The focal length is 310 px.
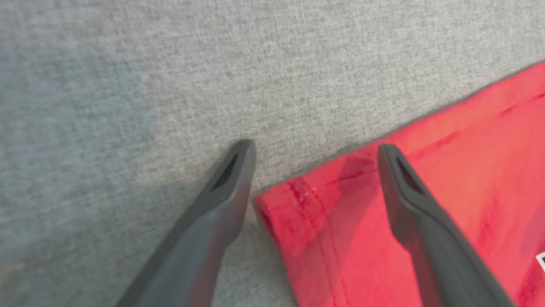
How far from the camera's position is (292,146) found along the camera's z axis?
9.7cm

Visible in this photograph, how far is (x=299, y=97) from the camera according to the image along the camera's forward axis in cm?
9.6

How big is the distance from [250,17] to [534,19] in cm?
16.2

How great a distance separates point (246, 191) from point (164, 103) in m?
0.032

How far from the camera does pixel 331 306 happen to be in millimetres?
109

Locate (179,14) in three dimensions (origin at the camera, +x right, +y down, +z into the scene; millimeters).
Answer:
(-24, -36, 79)

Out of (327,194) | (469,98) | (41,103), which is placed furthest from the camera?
(469,98)

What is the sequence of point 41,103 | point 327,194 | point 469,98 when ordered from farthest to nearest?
1. point 469,98
2. point 327,194
3. point 41,103

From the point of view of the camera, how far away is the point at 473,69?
128mm

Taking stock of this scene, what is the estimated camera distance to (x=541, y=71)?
14.5 centimetres

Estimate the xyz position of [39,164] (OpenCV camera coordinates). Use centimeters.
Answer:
(-5.2, 0.3, 7.3)

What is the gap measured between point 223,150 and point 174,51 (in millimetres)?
29

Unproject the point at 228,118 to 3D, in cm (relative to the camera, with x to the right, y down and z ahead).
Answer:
(-1.2, -1.0, 8.8)

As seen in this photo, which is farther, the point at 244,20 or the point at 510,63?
the point at 510,63

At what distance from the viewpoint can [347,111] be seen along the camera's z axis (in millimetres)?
104

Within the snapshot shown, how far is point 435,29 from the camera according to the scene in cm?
11.6

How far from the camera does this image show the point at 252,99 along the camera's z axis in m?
0.090

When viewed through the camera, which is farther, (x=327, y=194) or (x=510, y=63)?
(x=510, y=63)

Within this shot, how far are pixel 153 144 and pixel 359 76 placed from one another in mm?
69

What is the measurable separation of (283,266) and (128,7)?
88mm

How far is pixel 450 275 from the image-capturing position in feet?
0.201

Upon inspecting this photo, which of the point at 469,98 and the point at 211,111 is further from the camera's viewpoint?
the point at 469,98
